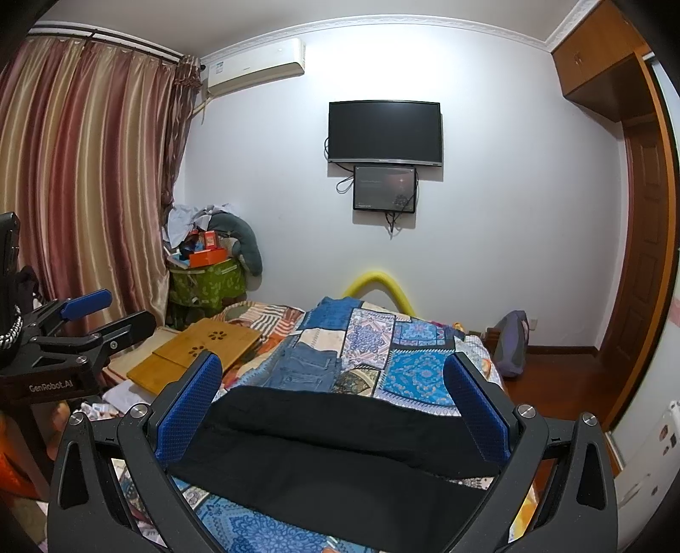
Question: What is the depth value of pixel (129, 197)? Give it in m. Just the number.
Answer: 1.334

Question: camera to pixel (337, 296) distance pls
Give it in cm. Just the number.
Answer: 189.7

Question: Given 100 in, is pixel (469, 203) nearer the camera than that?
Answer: Yes.

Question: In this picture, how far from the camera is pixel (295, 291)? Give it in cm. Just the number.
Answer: 197.0

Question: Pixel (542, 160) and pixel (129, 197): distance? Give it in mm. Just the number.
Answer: 2847

